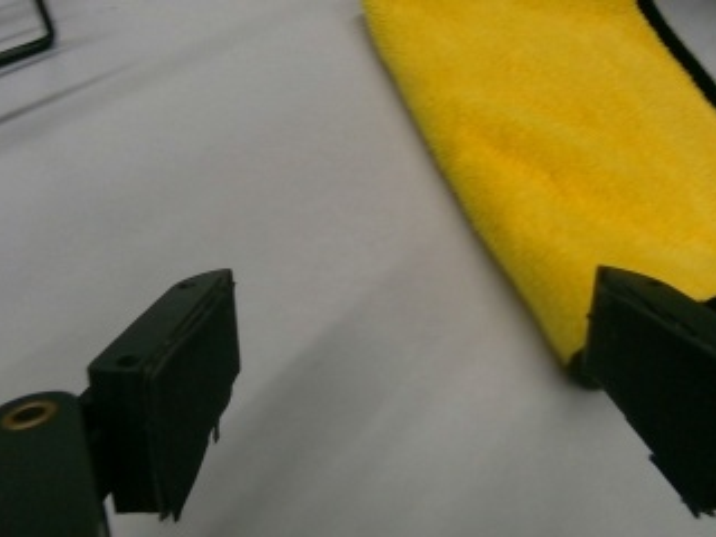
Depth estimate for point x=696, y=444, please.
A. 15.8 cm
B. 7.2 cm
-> B
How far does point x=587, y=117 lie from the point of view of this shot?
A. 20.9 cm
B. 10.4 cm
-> A
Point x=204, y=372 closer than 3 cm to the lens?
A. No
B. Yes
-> A
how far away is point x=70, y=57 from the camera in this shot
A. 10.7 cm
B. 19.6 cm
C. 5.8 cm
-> B
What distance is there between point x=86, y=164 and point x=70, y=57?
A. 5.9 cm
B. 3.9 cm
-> A
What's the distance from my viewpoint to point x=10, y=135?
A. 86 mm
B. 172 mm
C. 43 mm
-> B
